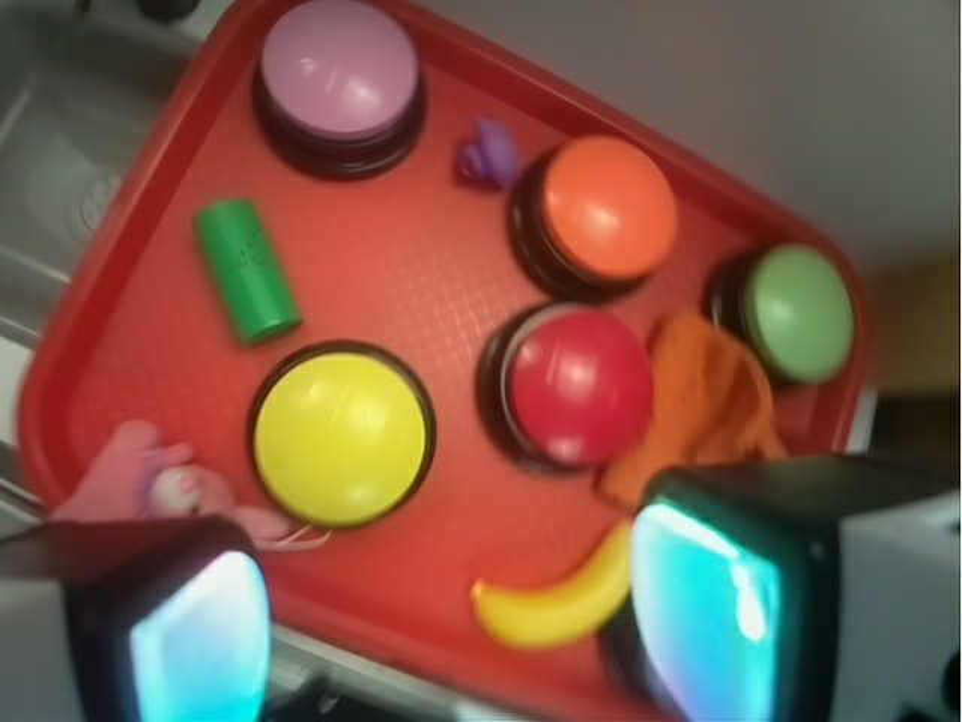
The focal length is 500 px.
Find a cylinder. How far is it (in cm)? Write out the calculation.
Position in the image: (248, 277)
Opposite edges: (218, 201), (273, 336)
Apparent size = √((273 - 218)² + (336 - 201)²) = 146 px
Physical size ≈ 6.2 cm
Distance from the camera = focal length · physical size / apparent size = 500 · 6.2 / 146 = 21.2 cm
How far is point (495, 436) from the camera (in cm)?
24.8
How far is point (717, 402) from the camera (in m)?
0.26
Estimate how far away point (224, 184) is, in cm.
23.2
